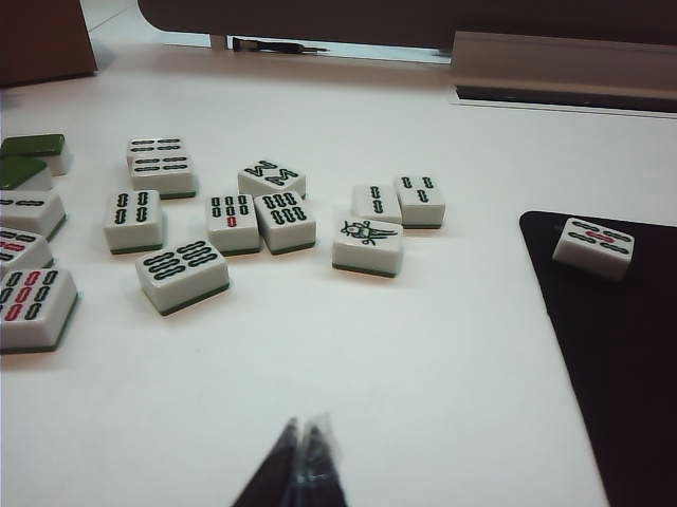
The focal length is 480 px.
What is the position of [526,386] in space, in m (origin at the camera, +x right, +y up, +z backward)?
(0.093, -0.068, -0.251)

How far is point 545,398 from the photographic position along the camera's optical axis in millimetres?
245

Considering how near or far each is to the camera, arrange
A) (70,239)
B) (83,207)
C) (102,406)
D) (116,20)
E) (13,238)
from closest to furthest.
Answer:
(102,406) < (13,238) < (70,239) < (83,207) < (116,20)

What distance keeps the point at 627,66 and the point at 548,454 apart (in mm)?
609

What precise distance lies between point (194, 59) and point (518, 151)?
1.472 ft

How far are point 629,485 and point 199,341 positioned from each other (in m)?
0.218

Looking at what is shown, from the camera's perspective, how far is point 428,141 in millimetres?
492

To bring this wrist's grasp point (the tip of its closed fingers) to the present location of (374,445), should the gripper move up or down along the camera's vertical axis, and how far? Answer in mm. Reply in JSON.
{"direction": "down", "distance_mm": 49}

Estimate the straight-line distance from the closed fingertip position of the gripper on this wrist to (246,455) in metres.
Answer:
0.133

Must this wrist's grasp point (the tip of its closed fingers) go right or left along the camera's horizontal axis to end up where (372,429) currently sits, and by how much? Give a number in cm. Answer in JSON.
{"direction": "right", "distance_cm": 2.1}

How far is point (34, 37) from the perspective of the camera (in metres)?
0.528

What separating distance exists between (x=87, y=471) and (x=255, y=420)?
0.235 feet

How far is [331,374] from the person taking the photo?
0.820 feet

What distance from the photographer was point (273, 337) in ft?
0.880

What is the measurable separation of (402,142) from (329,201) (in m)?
0.140

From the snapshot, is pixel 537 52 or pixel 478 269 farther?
pixel 537 52

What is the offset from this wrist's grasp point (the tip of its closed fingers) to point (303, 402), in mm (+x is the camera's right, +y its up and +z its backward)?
(-13, -35, -140)

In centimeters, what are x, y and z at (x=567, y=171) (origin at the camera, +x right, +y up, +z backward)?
(20.7, 7.8, -45.3)

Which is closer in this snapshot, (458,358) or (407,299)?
(458,358)

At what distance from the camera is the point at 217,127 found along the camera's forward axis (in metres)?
0.491

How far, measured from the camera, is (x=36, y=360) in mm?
248

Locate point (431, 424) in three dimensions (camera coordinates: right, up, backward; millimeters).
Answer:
(40, -81, -230)

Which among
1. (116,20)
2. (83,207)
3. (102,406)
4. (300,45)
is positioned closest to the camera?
(102,406)

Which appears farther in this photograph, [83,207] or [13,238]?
[83,207]

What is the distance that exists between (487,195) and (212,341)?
0.260m

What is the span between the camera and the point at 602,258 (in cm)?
31.2

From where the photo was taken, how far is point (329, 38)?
2.190 feet
